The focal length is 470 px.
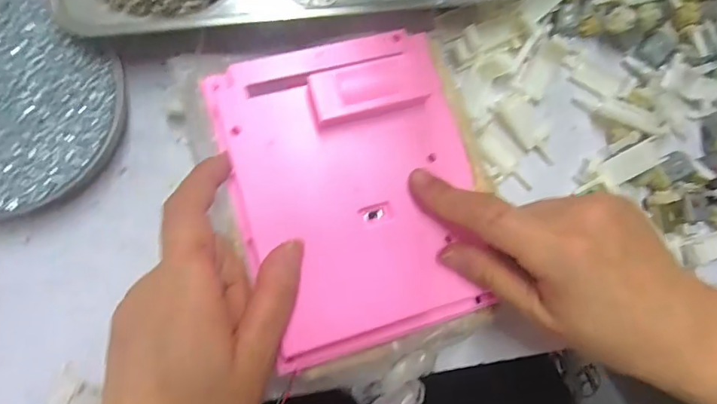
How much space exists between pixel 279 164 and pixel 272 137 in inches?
0.58

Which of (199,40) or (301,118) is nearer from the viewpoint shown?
(301,118)

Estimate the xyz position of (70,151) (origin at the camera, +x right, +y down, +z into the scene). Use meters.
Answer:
(-0.162, -0.028, 0.262)

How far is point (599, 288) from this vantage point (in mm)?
198

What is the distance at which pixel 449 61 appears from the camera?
1.047ft

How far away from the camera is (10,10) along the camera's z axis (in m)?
0.260

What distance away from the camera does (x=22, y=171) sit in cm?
25.7

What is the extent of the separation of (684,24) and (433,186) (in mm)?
259

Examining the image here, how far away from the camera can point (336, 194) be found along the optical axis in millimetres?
244

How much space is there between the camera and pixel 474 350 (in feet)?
0.993

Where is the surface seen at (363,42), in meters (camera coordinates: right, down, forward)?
(0.003, -0.087, 0.253)

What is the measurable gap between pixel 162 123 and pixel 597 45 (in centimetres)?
30.8

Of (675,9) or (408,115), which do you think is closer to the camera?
(408,115)

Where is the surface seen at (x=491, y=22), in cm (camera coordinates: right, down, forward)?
(9.1, -12.3, 32.0)

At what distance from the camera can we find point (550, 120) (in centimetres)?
32.7

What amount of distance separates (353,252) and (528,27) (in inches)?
7.86

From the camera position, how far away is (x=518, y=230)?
20.9 centimetres

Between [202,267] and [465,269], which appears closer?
[202,267]

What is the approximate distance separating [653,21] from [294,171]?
27.7cm

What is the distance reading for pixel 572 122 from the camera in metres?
0.330

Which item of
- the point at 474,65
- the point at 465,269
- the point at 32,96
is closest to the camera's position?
the point at 465,269

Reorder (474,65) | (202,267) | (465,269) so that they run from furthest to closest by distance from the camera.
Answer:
(474,65) > (465,269) > (202,267)
